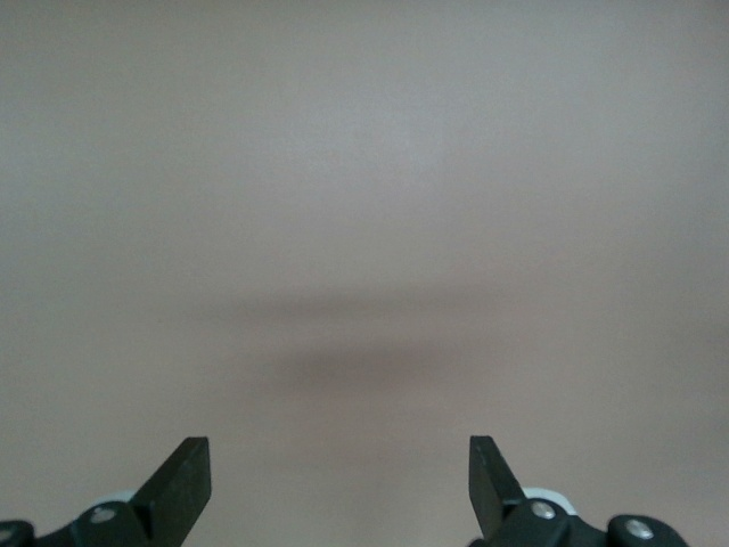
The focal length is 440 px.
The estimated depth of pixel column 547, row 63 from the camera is 20.7 inches.
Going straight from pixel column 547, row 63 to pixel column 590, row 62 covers 2.1 inches.
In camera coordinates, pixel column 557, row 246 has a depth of 22.0 inches.
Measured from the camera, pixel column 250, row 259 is 21.9 inches away.
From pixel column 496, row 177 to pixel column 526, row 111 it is 3.4 inches.
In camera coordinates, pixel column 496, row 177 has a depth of 21.5 inches.
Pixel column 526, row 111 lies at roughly 21.0 inches from the camera.
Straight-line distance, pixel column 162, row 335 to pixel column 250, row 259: 6.1 inches.
